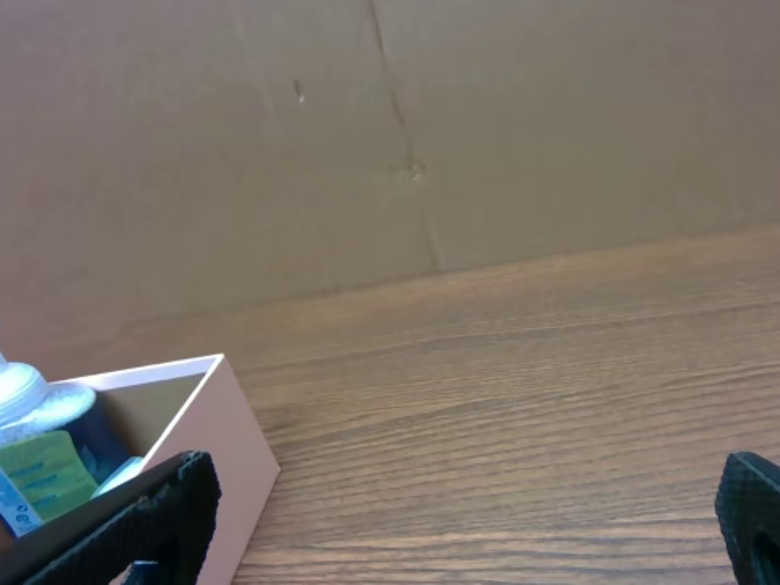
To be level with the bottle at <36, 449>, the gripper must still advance 17.5 cm.
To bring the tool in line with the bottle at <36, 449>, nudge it left.
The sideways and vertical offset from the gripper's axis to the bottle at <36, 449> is 25.9 cm to the left and 14.9 cm down.
